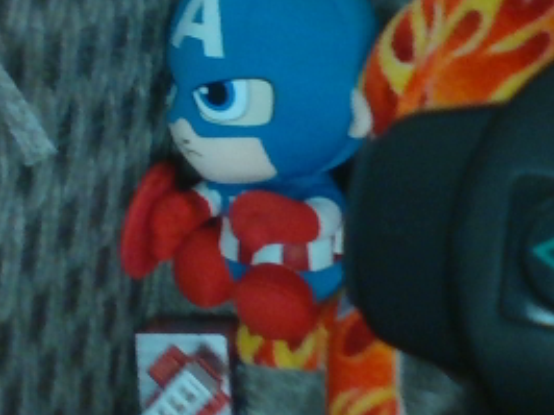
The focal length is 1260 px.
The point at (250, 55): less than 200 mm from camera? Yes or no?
no
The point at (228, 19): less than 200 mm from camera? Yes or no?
no
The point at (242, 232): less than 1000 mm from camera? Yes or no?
yes
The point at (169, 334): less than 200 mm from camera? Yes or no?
no
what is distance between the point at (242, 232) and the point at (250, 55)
6.5 cm
